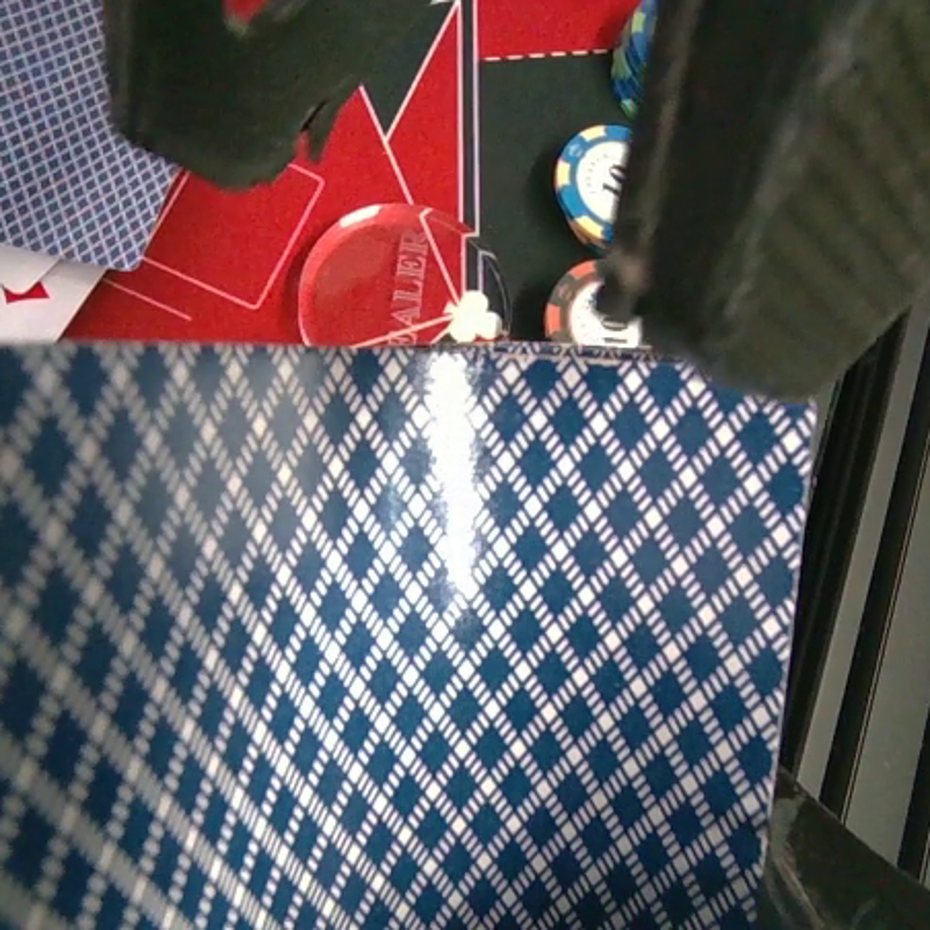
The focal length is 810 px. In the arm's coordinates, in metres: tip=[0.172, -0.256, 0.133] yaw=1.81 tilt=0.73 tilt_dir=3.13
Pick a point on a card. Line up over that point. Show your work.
Card: at (17, 159)
Going straight down, the gripper lands at: (489, 720)
Gap right in the image: about -0.106 m
Gap up in the image: about 0.133 m
Image right, in the arm's axes = (cos(yaw), sin(yaw)) = (cos(1.81), sin(1.81)) = (-0.237, 0.972)
Image up, in the arm's axes = (-sin(yaw), cos(yaw)) = (-0.972, -0.237)
Move = gap right * image right + gap up * image up = -0.106 * (-0.237, 0.972) + 0.133 * (-0.972, -0.237) = (-0.104, -0.135) m
New position = tip + move = (0.172, -0.256) + (-0.104, -0.135) = (0.068, -0.391) m
Distance to move = sqrt((-0.104)^2 + (-0.135)^2) = 0.170 m
Lined up already (within 0.02 m)? 0.170 >= 0.02, so no
